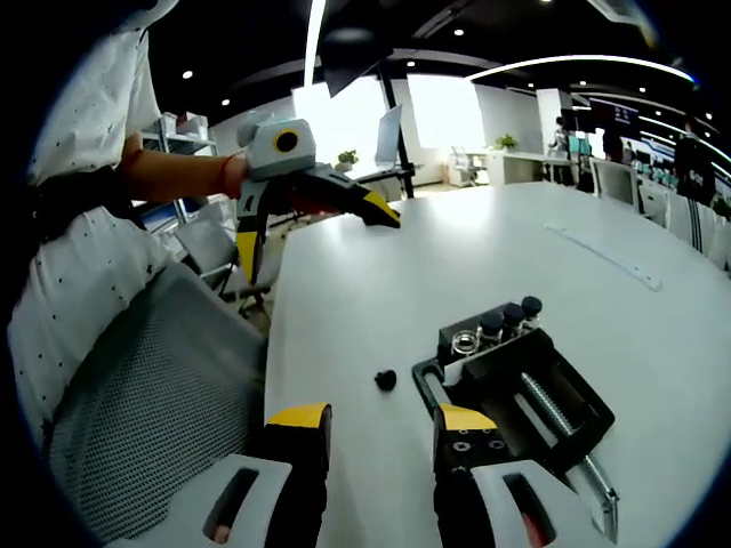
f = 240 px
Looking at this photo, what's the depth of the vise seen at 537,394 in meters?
around 0.131 m

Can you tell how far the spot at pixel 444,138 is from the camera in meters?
around 3.958 m

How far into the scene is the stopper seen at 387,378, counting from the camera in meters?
around 0.202 m

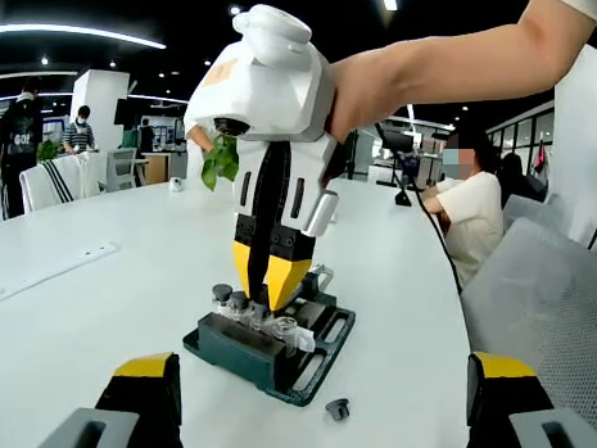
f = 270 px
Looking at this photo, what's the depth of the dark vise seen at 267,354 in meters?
around 0.185 m

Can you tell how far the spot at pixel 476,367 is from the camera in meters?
around 0.073 m

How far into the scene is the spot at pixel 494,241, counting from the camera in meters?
around 0.887 m

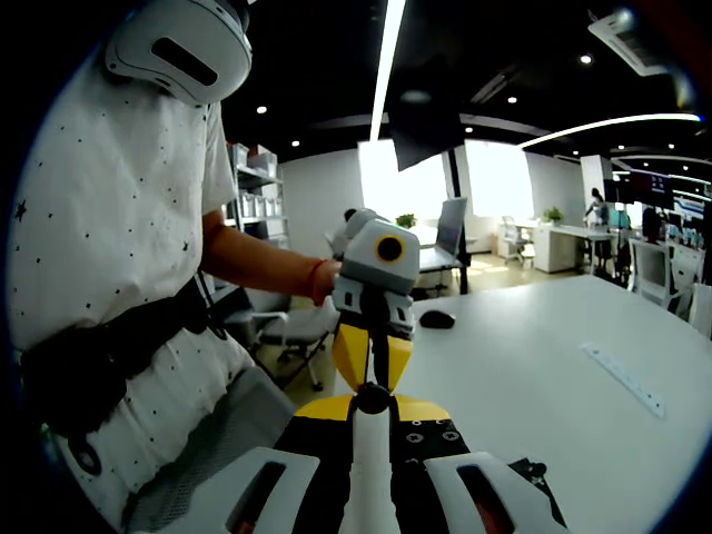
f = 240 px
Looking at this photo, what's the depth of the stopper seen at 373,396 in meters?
around 0.116 m

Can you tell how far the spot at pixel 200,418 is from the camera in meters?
around 0.166 m

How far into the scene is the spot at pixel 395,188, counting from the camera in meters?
around 4.053 m

